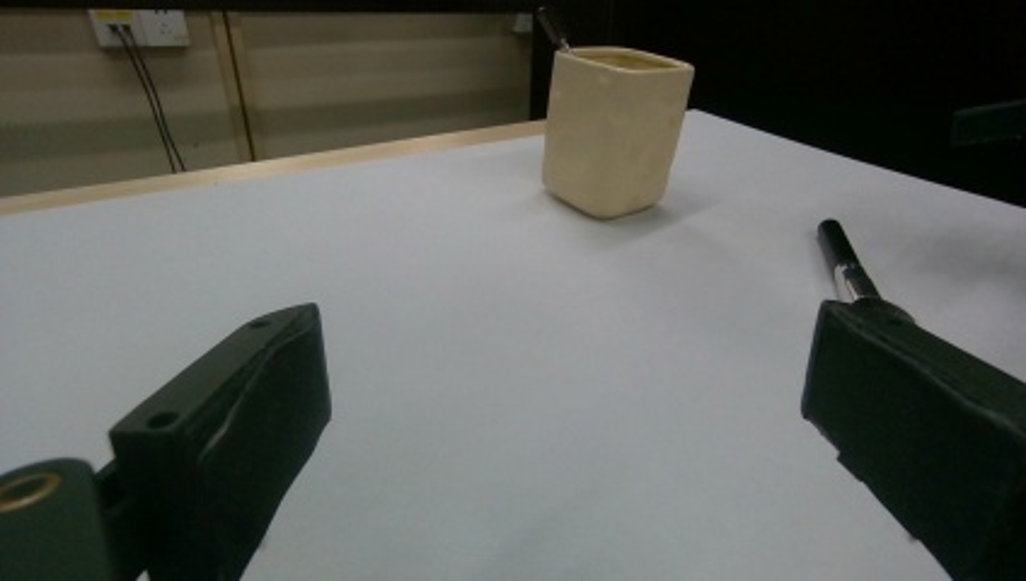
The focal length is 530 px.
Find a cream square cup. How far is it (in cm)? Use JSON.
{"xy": [620, 88], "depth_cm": 34.2}
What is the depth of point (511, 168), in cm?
47.4
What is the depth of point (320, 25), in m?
1.385
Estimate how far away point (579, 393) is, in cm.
24.4
